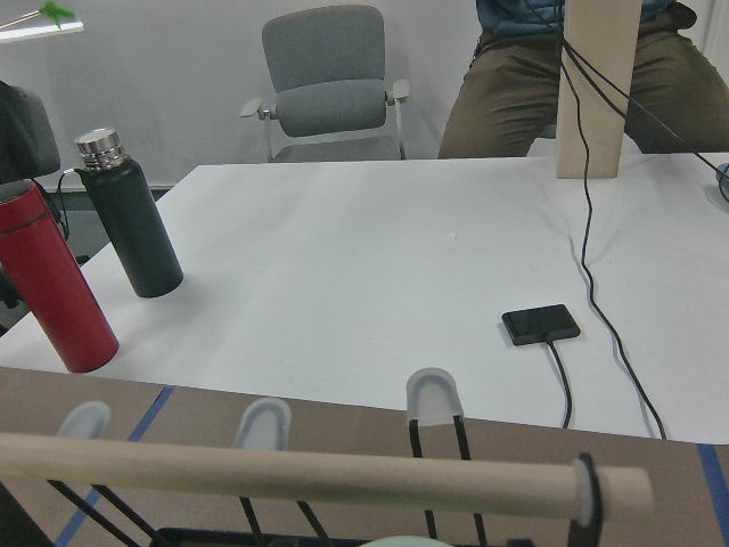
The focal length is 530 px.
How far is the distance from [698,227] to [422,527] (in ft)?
2.033

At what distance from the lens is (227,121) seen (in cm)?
240.6

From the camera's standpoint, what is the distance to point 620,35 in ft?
2.439

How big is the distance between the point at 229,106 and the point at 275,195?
1.579 meters

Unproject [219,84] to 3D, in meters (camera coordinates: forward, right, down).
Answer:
(2.311, -0.635, -0.834)

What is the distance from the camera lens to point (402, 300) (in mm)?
670

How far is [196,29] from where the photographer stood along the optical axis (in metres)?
2.190

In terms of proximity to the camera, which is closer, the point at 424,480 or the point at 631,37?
the point at 424,480

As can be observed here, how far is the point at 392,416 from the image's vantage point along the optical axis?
0.392 meters

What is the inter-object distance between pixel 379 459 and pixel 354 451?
0.227 metres

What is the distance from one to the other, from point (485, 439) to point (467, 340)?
237mm

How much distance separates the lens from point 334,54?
1.935m

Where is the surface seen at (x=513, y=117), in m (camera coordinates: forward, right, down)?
(1.080, 0.304, -0.322)

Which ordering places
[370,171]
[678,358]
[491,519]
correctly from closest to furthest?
1. [491,519]
2. [678,358]
3. [370,171]

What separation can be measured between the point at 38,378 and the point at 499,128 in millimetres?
911

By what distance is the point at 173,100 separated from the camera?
240.3 centimetres

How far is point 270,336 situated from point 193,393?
20.8 centimetres

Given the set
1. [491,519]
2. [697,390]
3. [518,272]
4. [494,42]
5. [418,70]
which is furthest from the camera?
[418,70]

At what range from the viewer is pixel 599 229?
745 millimetres

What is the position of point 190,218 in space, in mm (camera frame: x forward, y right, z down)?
(938, -308, -102)

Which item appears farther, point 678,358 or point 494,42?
point 494,42

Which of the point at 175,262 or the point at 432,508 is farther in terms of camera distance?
the point at 175,262

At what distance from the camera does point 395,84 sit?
1.859 m
